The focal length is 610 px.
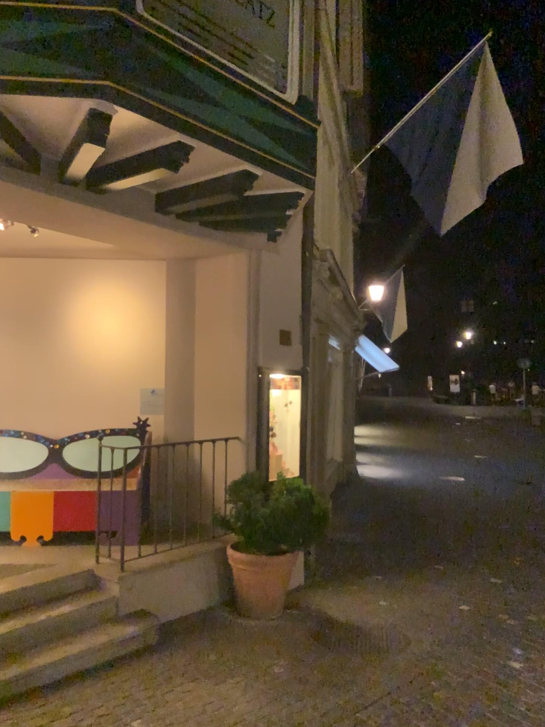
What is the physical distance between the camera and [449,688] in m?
3.55

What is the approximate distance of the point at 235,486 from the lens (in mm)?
4742

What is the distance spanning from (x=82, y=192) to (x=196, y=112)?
38.2 inches

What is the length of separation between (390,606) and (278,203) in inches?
126

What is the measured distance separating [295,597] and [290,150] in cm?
339

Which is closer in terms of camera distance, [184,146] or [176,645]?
[184,146]

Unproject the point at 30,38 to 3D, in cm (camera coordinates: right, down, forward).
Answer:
(-117, -157, 291)

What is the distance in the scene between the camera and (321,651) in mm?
3959

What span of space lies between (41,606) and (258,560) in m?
1.52

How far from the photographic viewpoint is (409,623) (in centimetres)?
447

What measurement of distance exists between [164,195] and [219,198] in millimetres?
367

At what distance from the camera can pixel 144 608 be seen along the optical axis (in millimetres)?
4267

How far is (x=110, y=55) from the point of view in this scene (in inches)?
118

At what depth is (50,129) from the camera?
3.25 meters

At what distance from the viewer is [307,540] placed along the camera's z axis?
4.73 meters

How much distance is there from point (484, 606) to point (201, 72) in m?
4.39

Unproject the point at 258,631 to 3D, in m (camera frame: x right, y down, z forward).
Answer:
(-0.09, 1.85, 4.23)

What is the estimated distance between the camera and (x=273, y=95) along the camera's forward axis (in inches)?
154

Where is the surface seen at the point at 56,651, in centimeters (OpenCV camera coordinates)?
(-127, 169, 359)
